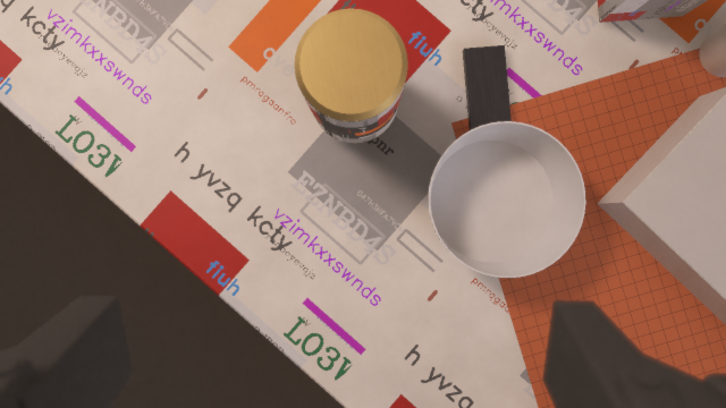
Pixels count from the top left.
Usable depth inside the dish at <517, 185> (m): 0.05
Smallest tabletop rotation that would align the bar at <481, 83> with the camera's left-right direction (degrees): 85
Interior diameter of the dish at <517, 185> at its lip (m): 0.11
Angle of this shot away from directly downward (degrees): 1
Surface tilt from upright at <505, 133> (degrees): 8
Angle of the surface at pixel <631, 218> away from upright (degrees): 1
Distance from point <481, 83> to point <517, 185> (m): 0.09
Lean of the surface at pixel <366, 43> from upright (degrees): 90
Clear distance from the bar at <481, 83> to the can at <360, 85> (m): 0.06
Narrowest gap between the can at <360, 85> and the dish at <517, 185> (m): 0.05
